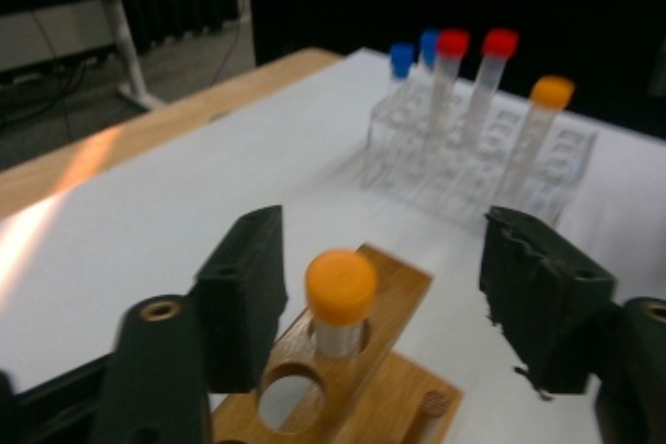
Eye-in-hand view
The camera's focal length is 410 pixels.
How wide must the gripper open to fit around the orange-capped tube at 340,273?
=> 1.9 cm
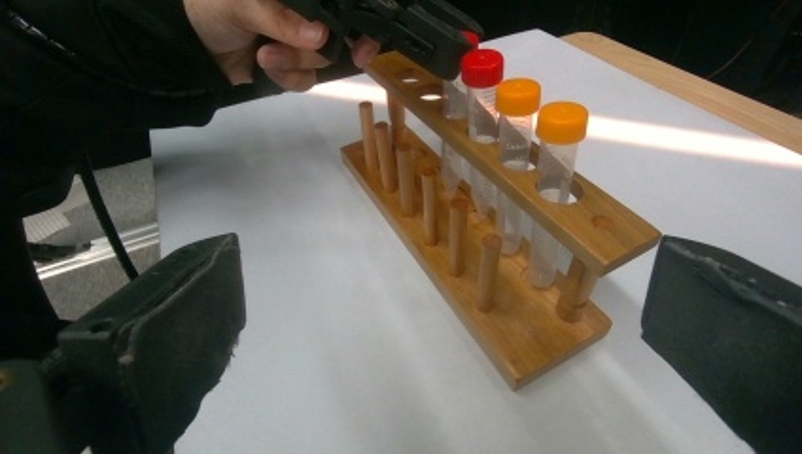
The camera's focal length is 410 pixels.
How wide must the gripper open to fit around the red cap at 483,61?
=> 1.9 cm
